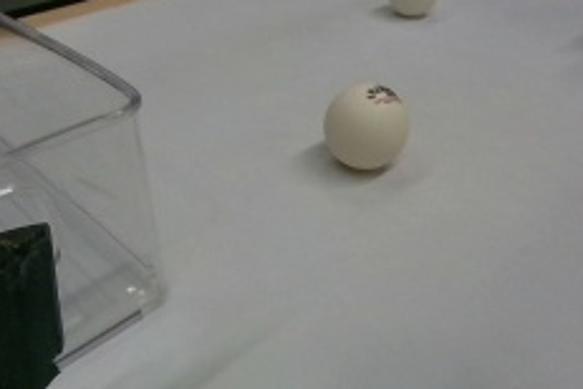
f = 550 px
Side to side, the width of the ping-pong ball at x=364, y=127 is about 38 millimetres.
